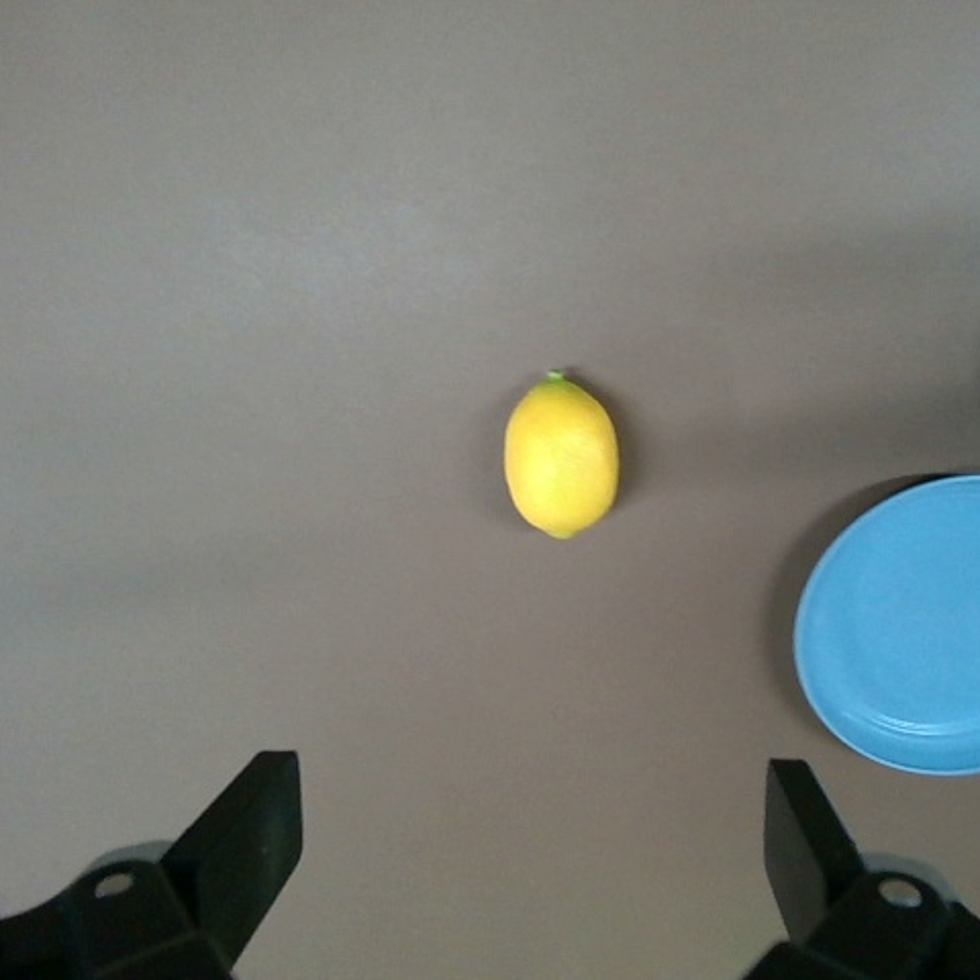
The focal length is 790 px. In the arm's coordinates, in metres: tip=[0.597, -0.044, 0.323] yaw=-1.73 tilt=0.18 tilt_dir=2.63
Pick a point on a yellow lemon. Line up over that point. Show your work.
Yellow lemon: pixel (560, 458)
Spot straight below the gripper: (596, 486)
Gap right in the image ~ -0.018 m
Gap up in the image ~ 0.016 m
Image right, in the arm's axes = (cos(yaw), sin(yaw)) = (cos(-1.73), sin(-1.73)) = (-0.159, -0.987)
Image up, in the arm's axes = (-sin(yaw), cos(yaw)) = (0.987, -0.159)
Move = gap right * image right + gap up * image up = -0.018 * (-0.159, -0.987) + 0.016 * (0.987, -0.159) = (0.019, 0.015) m
Target = tip + move = (0.597, -0.044) + (0.019, 0.015) = (0.616, -0.029) m
Distance to move = sqrt(0.019**2 + 0.015**2) = 0.024 m
Lined up before moving (within 0.02 m)? 0.024 >= 0.02, so no
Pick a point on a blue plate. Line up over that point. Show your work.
Blue plate: pixel (966, 623)
Spot straight below the gripper: (596, 486)
Gap right in the image ~ 0.226 m
Gap up in the image ~ -0.102 m
Image right, in the arm's axes = (cos(yaw), sin(yaw)) = (cos(-1.73), sin(-1.73)) = (-0.159, -0.987)
Image up, in the arm's axes = (-sin(yaw), cos(yaw)) = (0.987, -0.159)
Move = gap right * image right + gap up * image up = 0.226 * (-0.159, -0.987) + (-0.102) * (0.987, -0.159) = (-0.137, -0.207) m
Target = tip + move = (0.597, -0.044) + (-0.137, -0.207) = (0.460, -0.251) m
Distance to move = sqrt((-0.137)**2 + (-0.207)**2) = 0.248 m
Lined up before moving (within 0.02 m)? 0.248 >= 0.02, so no
